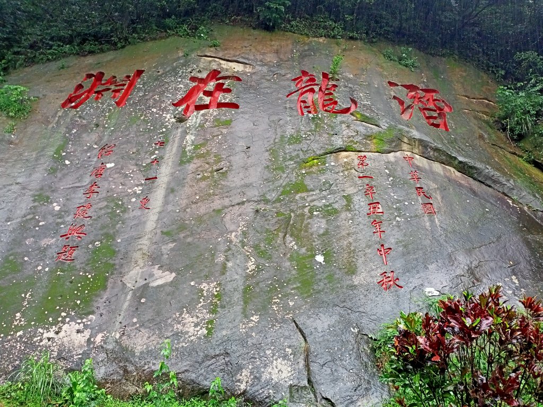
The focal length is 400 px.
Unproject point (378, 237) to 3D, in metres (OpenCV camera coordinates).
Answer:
(1.18, 0.37, 4.46)

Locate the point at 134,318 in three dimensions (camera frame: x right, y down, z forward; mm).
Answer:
(-1314, 1100, 3861)

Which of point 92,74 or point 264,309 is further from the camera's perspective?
point 92,74

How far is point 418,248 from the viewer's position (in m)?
4.42

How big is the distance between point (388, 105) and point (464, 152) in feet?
4.22

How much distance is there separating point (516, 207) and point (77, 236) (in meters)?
5.40

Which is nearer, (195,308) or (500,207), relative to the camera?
(195,308)

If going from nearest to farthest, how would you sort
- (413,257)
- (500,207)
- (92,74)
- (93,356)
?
(93,356)
(413,257)
(500,207)
(92,74)

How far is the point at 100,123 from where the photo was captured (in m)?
5.69

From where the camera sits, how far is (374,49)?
24.2ft

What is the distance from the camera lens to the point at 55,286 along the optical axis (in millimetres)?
4113

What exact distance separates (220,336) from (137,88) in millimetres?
4139

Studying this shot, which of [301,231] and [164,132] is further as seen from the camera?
[164,132]

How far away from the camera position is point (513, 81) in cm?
775

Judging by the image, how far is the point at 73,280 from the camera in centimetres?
416

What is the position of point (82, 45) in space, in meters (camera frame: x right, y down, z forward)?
(-3.31, -2.76, 7.05)

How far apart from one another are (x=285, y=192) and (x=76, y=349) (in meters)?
2.69

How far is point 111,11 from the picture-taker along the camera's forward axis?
7.34 metres

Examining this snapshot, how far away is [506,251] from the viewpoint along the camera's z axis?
460 centimetres

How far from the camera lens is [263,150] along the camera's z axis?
5.26m

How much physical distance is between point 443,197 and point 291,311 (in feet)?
8.04

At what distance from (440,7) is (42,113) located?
7.64 metres

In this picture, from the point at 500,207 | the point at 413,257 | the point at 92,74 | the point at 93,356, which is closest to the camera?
the point at 93,356
